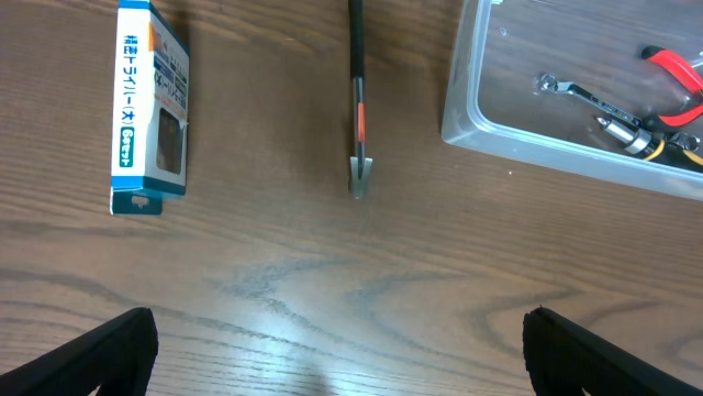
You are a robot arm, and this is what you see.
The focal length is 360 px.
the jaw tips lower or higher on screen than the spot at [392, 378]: higher
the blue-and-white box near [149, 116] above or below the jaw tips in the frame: above
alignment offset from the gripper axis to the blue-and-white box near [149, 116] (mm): 139 to the left; 16 up
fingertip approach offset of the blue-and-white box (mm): 171
